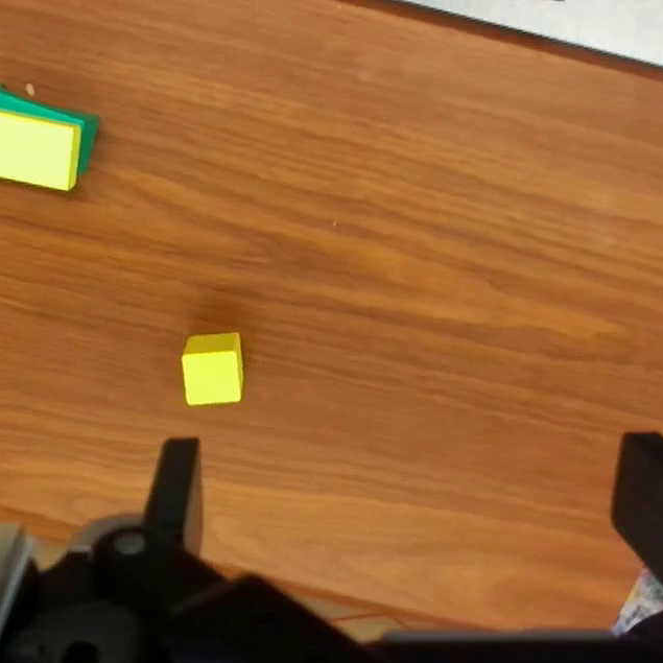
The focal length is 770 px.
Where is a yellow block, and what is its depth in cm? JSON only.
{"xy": [16, 147], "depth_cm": 34.5}
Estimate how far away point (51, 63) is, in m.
0.37
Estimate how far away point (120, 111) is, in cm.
38.1
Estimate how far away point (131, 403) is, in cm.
44.2
